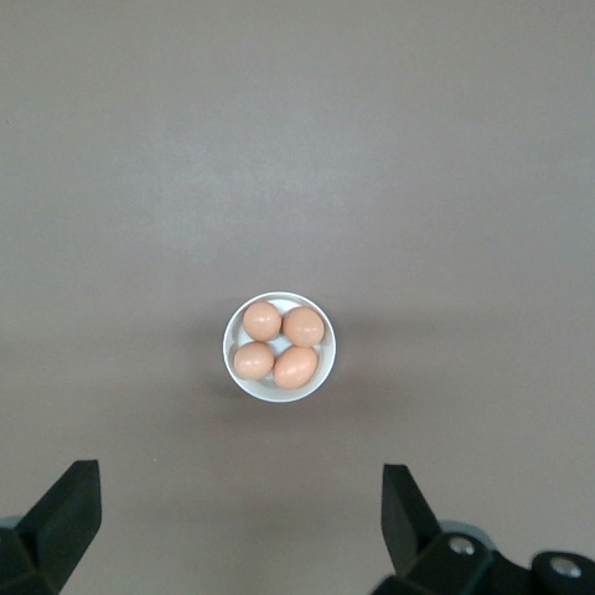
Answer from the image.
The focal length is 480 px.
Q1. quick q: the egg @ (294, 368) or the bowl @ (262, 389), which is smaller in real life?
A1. egg

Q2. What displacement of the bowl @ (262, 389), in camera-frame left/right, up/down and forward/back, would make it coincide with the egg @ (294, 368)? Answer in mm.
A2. right 35, then up 25, then back 14

